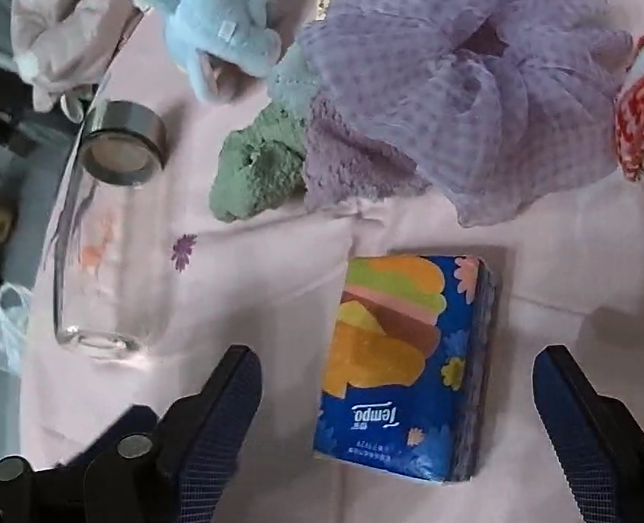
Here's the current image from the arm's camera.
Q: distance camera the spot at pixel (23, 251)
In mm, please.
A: Roughly 1714 mm.
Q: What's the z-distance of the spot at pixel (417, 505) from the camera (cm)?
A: Roughly 15.0 cm.
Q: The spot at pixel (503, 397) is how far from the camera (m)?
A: Roughly 0.145 m.
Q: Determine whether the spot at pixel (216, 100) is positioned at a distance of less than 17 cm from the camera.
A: No.
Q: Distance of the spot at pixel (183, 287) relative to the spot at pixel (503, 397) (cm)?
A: Roughly 19.0 cm.
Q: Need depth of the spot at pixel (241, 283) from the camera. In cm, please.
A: Roughly 23.8 cm.
